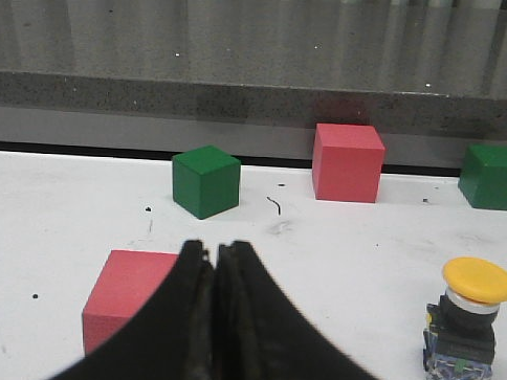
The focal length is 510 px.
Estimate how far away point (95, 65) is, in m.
0.597
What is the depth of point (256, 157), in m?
0.590
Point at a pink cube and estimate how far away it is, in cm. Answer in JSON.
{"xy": [349, 152], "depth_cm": 49.3}
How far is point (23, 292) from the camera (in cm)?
38.0
